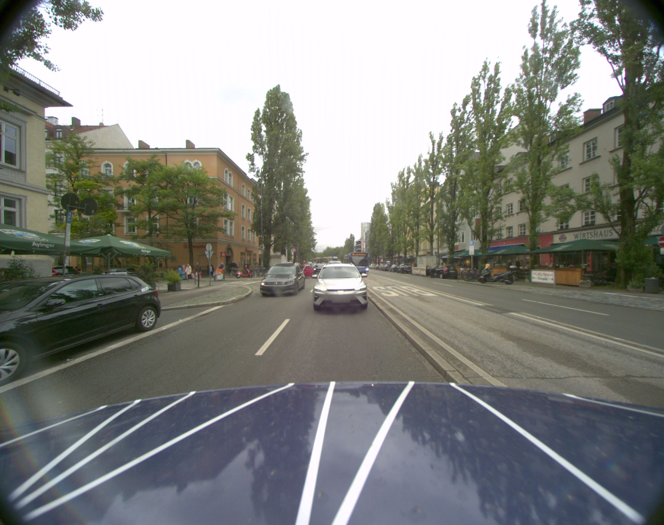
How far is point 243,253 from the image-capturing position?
41.6 meters

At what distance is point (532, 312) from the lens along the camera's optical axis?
7.73 meters

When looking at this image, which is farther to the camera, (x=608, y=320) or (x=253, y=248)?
(x=253, y=248)

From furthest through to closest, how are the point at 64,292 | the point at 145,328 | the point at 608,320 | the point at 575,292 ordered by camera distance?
1. the point at 575,292
2. the point at 608,320
3. the point at 145,328
4. the point at 64,292

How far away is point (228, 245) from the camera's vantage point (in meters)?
34.4

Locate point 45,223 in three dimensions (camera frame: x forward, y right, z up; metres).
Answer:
(12.92, -15.96, 2.32)

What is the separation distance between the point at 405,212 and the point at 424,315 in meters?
49.3

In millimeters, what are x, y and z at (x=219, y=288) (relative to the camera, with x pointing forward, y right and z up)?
(15353, -7475, -1550)

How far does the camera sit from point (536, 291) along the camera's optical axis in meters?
13.6

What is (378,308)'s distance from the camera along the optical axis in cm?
806

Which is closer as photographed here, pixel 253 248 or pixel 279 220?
pixel 279 220

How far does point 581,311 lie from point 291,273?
12075 millimetres

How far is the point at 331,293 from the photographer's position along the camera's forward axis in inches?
272

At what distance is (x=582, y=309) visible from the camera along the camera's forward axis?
8439mm

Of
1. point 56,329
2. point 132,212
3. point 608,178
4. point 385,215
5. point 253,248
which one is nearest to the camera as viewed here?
point 56,329

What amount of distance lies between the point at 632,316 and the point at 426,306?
6.17 m

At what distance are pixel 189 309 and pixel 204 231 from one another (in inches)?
1039

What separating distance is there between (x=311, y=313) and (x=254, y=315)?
1930mm

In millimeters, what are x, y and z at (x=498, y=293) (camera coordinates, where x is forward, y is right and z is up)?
(13010, 9217, -1571)

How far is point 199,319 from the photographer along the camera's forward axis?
7.46 metres

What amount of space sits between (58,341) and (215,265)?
29.8 meters

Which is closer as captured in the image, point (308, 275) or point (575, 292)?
point (575, 292)

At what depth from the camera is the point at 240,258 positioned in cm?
3872
